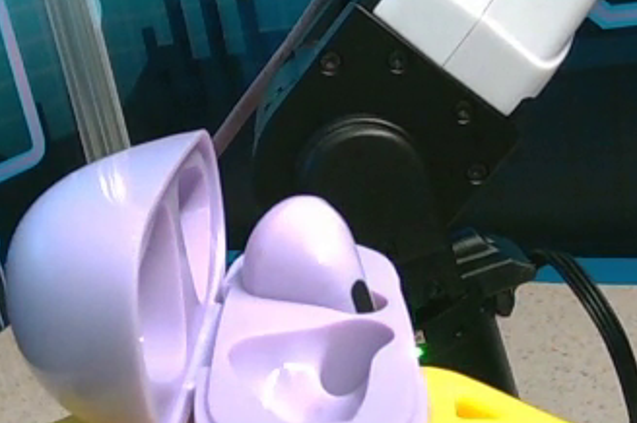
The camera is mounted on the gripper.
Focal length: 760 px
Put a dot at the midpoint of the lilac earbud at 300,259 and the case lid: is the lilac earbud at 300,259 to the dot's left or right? right
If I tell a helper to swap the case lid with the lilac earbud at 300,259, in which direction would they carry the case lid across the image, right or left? right
